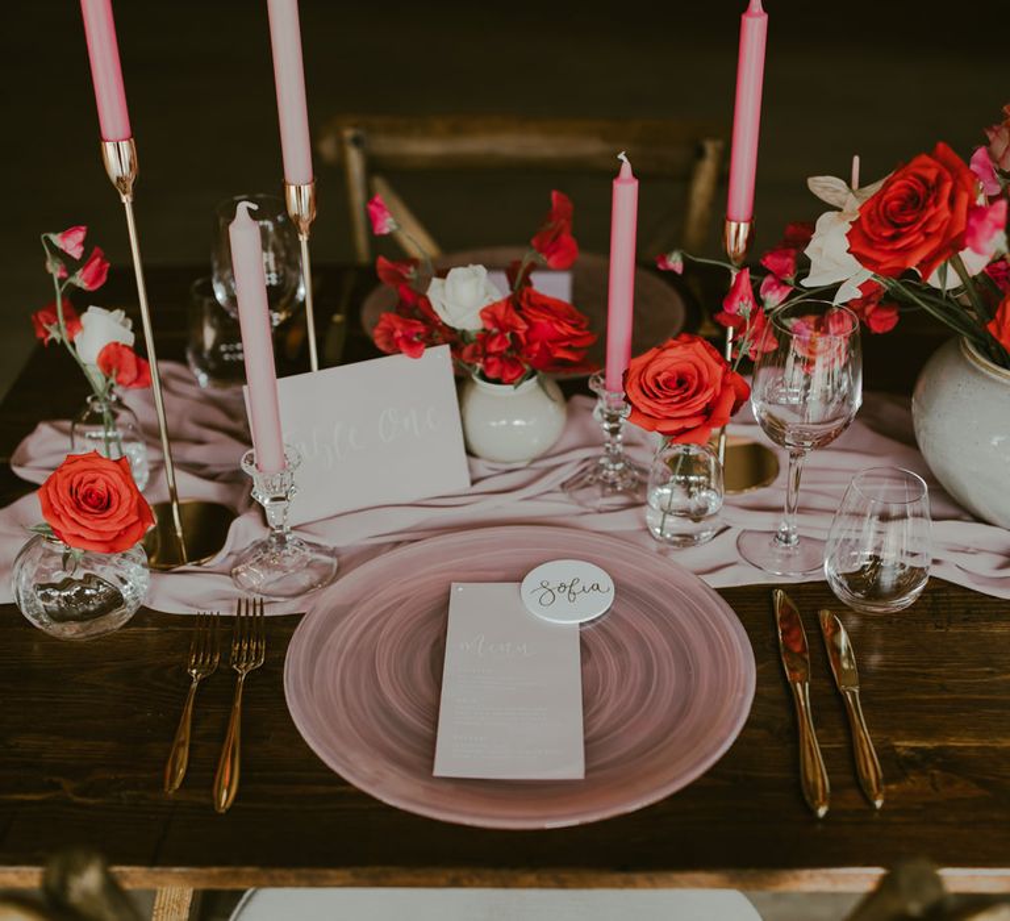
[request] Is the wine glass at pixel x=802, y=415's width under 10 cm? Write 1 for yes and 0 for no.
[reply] 1
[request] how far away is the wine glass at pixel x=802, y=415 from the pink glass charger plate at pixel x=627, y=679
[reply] It comes to 24.1 cm.
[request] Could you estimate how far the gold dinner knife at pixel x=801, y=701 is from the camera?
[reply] It's about 119.9 cm away.
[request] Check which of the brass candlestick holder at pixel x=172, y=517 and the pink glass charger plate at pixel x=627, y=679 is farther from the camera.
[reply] Looks like the brass candlestick holder.
